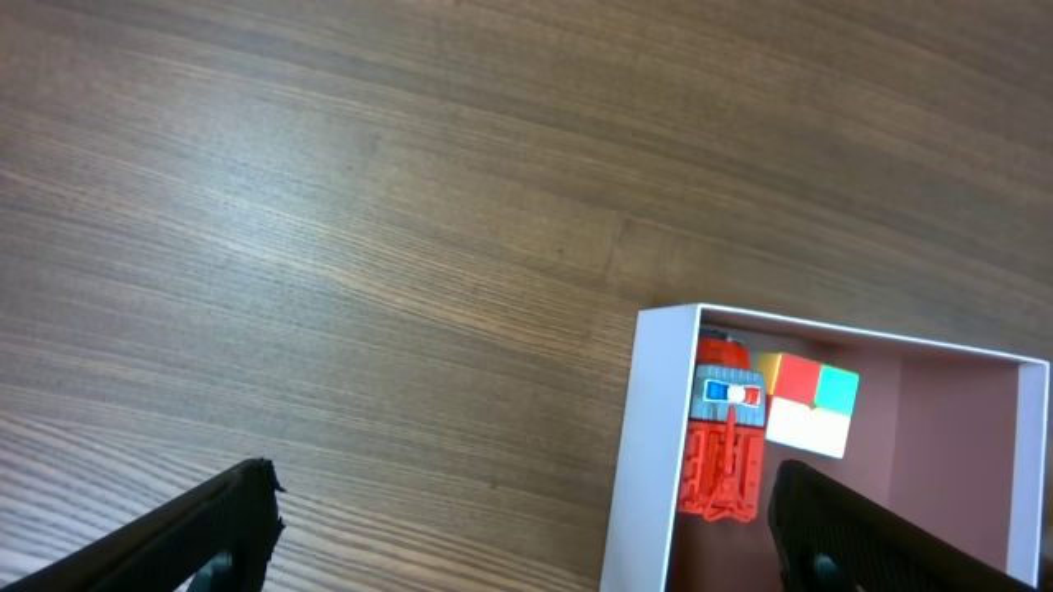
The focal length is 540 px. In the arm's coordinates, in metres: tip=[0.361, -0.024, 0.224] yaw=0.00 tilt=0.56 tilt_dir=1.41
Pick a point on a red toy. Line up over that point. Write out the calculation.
Red toy: pixel (723, 453)
Going straight down, the gripper lands at: (487, 387)
Offset right in the image ≈ 0.117 m
Offset up in the image ≈ -0.028 m
Image right, in the arm's axes = (cos(yaw), sin(yaw)) = (cos(0.00), sin(0.00)) = (1.000, 0.000)
Image up, in the arm's axes = (-sin(yaw), cos(yaw)) = (0.000, 1.000)
Move = offset right × image right + offset up × image up = 0.117 × (1.000, 0.000) + (-0.028) × (0.000, 1.000) = (0.117, -0.028) m
Target = tip + move = (0.361, -0.024) + (0.117, -0.028) = (0.478, -0.052) m
Distance to move = √(0.117² + (-0.028)²) = 0.120 m
Lined up to begin with (within 0.02 m)? 0.120 ≥ 0.02, so no
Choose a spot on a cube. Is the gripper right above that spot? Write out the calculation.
Cube: pixel (808, 403)
Going straight down, the gripper lands at: (487, 387)
Offset right in the image ≈ 0.179 m
Offset up in the image ≈ -0.006 m
Image right, in the arm's axes = (cos(yaw), sin(yaw)) = (cos(0.00), sin(0.00)) = (1.000, 0.000)
Image up, in the arm's axes = (-sin(yaw), cos(yaw)) = (0.000, 1.000)
Move = offset right × image right + offset up × image up = 0.179 × (1.000, 0.000) + (-0.006) × (0.000, 1.000) = (0.179, -0.006) m
Target = tip + move = (0.361, -0.024) + (0.179, -0.006) = (0.540, -0.030) m
Distance to move = √(0.179² + (-0.006)²) = 0.179 m
Lined up (within 0.02 m)? 0.179 ≥ 0.02, so no
